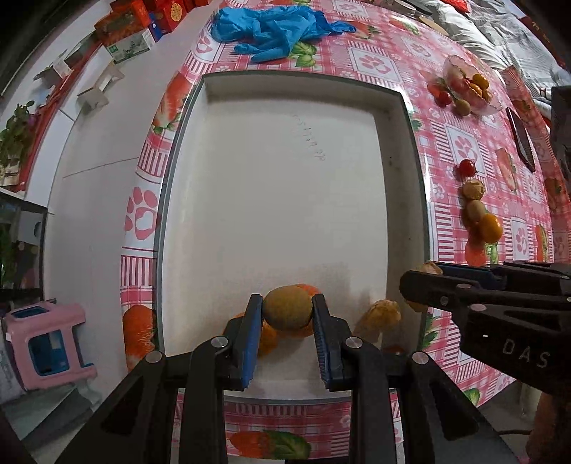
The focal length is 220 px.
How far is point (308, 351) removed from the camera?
0.566ft

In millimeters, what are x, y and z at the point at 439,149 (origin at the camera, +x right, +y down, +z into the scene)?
(187, -116, 207)

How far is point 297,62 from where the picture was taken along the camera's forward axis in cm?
21.1

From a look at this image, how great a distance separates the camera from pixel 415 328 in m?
0.16

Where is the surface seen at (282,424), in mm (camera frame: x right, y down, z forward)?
(-5, 179, 162)

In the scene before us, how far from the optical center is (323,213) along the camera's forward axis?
0.19 metres

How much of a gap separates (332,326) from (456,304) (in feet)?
0.19

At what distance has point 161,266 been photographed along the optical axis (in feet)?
0.47

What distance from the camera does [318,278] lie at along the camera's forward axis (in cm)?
18.0

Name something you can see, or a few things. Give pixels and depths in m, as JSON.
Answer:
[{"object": "white tray", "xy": [399, 150], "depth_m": 0.191}, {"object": "brown kiwi", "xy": [287, 307], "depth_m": 0.105}]

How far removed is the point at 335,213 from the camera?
0.19m

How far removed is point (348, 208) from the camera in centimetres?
18.7

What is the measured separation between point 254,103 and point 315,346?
0.24 metres

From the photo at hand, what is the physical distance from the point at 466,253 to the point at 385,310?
13.7cm

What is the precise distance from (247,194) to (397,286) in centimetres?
15.8

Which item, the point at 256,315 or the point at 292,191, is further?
the point at 292,191

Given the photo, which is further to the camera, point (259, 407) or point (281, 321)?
point (259, 407)

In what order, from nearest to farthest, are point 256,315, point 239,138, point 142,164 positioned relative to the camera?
point 256,315, point 142,164, point 239,138
